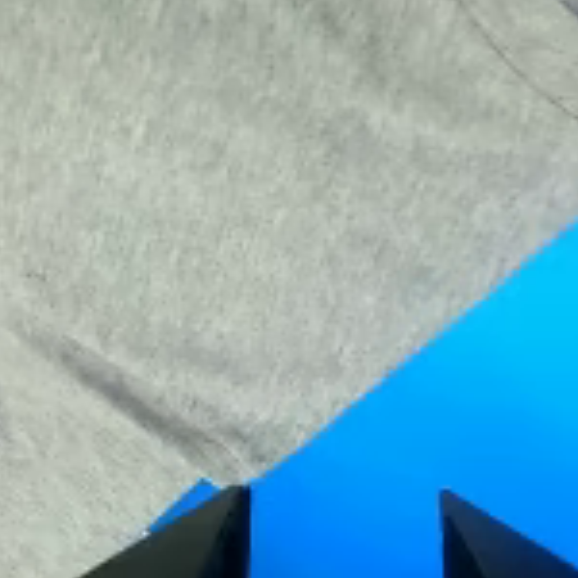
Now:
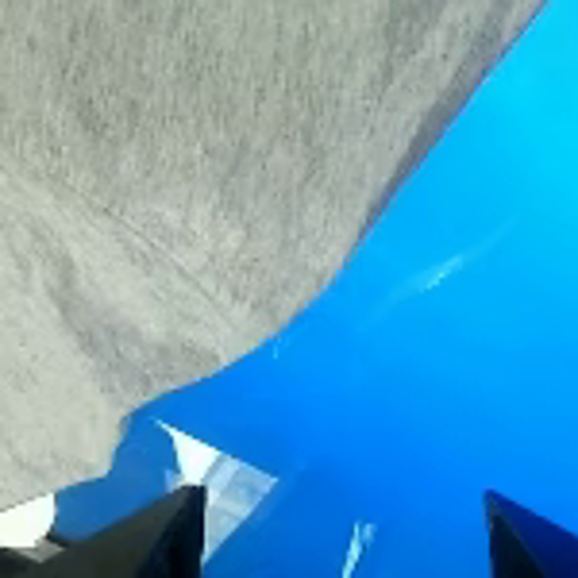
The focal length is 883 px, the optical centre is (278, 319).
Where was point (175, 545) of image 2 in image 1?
on the gripper
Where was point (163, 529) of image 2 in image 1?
on the gripper
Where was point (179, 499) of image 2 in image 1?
on the gripper
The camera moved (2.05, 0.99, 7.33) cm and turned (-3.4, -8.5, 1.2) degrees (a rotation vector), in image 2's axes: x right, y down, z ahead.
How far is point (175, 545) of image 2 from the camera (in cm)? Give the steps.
In image 1: it moves with the camera, so can't triangulate
Depth by eye ~ 14.4 cm
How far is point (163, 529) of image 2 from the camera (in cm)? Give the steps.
In image 1: it moves with the camera, so can't triangulate
Depth by eye ~ 13.9 cm
